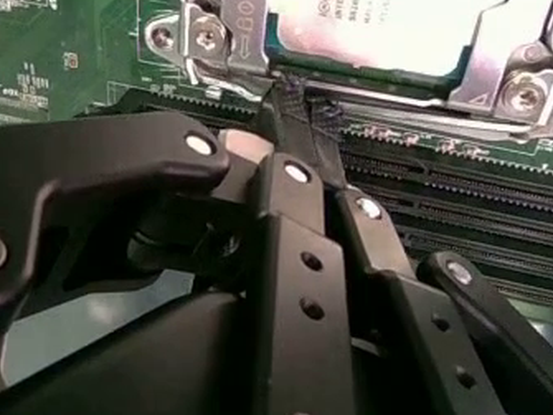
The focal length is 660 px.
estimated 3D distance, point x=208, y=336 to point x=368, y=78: 83 mm
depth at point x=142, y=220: 106 mm
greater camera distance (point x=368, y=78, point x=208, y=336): point x=368, y=78
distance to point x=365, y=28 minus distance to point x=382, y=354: 38 mm
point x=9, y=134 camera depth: 89 mm
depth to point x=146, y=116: 109 mm
